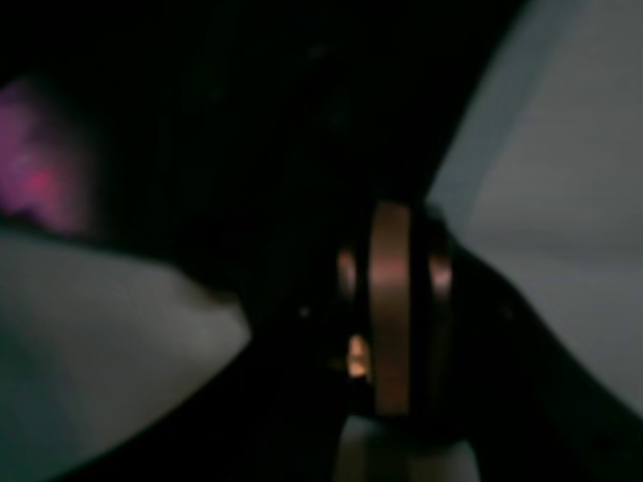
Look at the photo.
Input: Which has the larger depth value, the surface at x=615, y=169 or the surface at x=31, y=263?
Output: the surface at x=31, y=263
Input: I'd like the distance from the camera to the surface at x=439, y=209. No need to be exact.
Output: 0.12 metres
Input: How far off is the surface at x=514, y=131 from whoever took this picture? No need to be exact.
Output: 0.11 metres
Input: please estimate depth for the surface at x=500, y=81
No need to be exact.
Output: 0.11 metres
